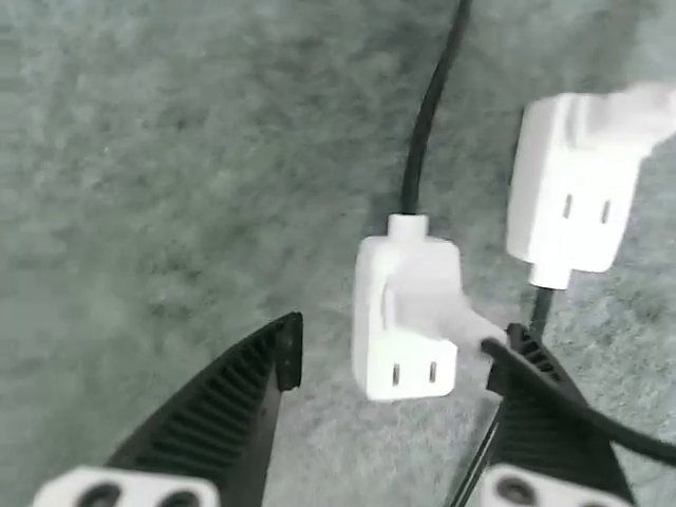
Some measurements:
### From this vantage point, how far off is the point at [225, 209]? Answer in a sentence.
Along the camera's viewing axis, the point at [225, 209] is 15.4 cm out.

### Work out how far the point at [593, 211] is from the point at [507, 34]. Answer in a sentence.
A straight line from the point at [593, 211] to the point at [507, 34] would be 6.1 cm long.

### From the camera, how far is the point at [593, 211]? Answer in a sentence.
The point at [593, 211] sits 14.5 cm from the camera.

### Say the depth of the point at [546, 476]. Answer in a sentence.
The point at [546, 476] sits 7.8 cm from the camera.

